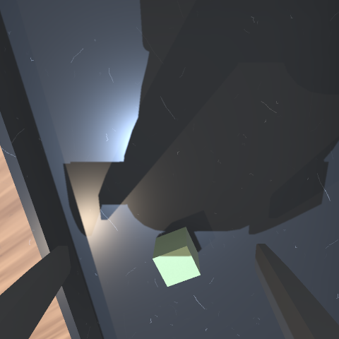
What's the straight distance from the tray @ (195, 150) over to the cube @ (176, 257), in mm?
57 mm
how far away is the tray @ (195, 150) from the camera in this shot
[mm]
127 mm
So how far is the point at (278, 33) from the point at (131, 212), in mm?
119 mm
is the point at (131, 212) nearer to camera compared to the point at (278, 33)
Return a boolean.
false
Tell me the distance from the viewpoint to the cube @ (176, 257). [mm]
123 mm
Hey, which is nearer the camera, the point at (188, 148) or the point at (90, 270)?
the point at (188, 148)
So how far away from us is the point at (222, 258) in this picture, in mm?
145 mm
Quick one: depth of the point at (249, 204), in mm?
135 mm
